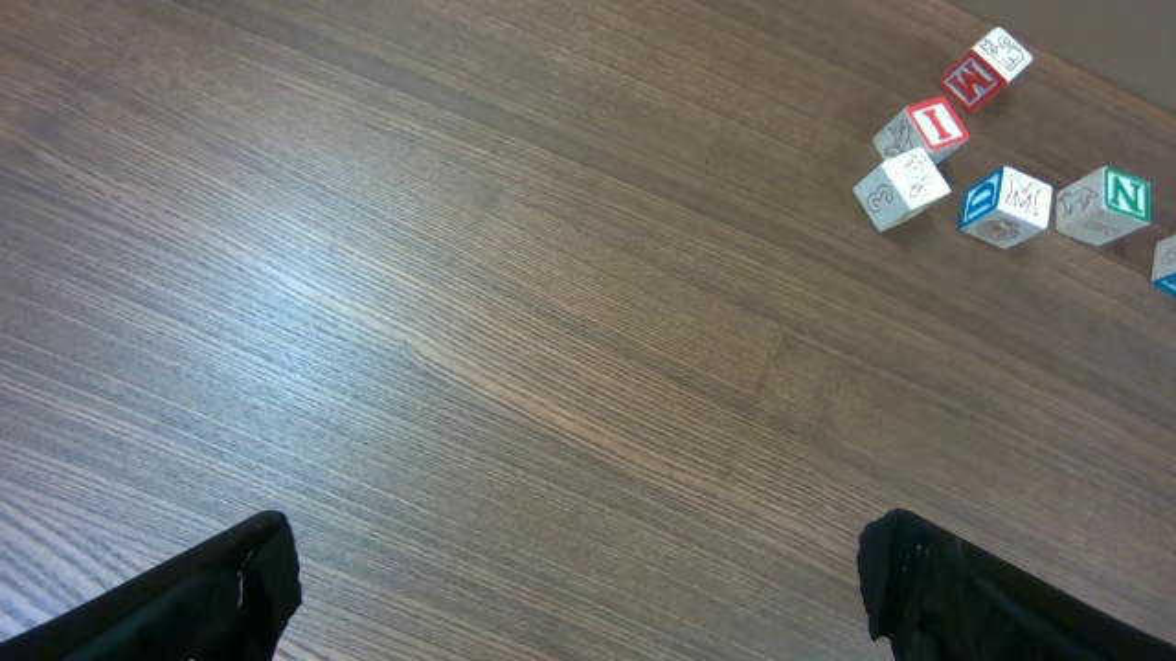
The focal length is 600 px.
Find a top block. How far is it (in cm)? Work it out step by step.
Position in the image: (998, 57)
Endpoints: (969, 53), (1002, 86)
Span in pixels = √((1002 - 969)² + (86 - 53)²) = 47 px
Physical span ≈ 2.8 cm
Distance from the camera = focal length × physical span / span in pixels = 600 × 2.8 / 47 = 35.7 cm
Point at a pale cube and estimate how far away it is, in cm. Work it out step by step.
Position in the image: (901, 190)
Endpoints: (884, 164), (916, 213)
Span in pixels = √((916 - 884)² + (213 - 164)²) = 59 px
Physical span ≈ 3.1 cm
Distance from the camera = focal length × physical span / span in pixels = 600 × 3.1 / 59 = 31.5 cm
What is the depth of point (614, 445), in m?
0.277
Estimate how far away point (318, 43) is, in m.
0.314
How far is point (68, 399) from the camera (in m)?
0.245
